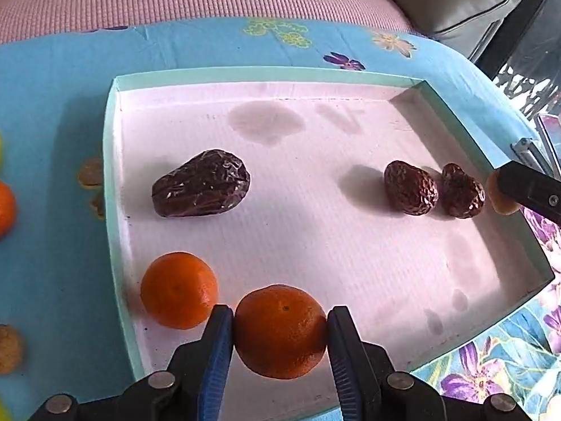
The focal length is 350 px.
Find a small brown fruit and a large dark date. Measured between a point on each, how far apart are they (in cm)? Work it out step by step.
Small brown fruit: pixel (0, 348), depth ≈ 11.6 cm
Large dark date: pixel (201, 191), depth ≈ 17.8 cm
Offset across the image ≈ 11.6 cm
Depth offset = 17.8 - 11.6 = 6.2 cm
Total distance = √(offset across the image² + depth offset²) = √(11.6² + 6.2²) = 13.2 cm
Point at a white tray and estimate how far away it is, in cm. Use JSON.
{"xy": [327, 96], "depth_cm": 29.0}
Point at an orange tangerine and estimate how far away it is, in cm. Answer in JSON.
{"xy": [280, 334], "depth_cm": 11.0}
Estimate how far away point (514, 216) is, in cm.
24.4
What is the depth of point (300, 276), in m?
0.194
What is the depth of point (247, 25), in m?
0.339
